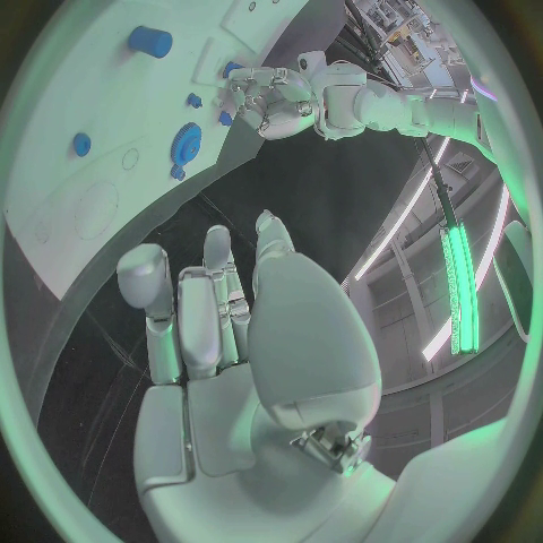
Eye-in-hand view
In this image, the depth of point (154, 172) is roughly 16.9cm.
The distance between the lens and point (402, 307) is 206.4cm.
As far as I can tell, point (356, 300) is 209.9cm from the camera.
